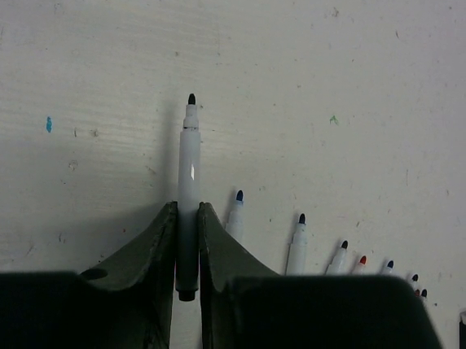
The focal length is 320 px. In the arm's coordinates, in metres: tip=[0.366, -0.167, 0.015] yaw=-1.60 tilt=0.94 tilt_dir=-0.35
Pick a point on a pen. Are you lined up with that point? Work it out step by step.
Pen: at (188, 145)
Going straight down, the gripper lands at: (186, 206)
Offset right in the image ≈ -0.005 m
Offset up in the image ≈ 0.029 m
Image right, in the arm's axes = (cos(yaw), sin(yaw)) = (cos(-1.60), sin(-1.60)) = (-0.029, -1.000)
Image up, in the arm's axes = (-sin(yaw), cos(yaw)) = (1.000, -0.029)
Move = offset right × image right + offset up × image up = -0.005 × (-0.029, -1.000) + 0.029 × (1.000, -0.029) = (0.029, 0.004) m
New position = tip + move = (0.366, -0.167) + (0.029, 0.004) = (0.395, -0.163) m
Distance to move = √(0.029² + 0.004²) = 0.029 m
Lined up (within 0.02 m)? 0.029 ≥ 0.02, so no
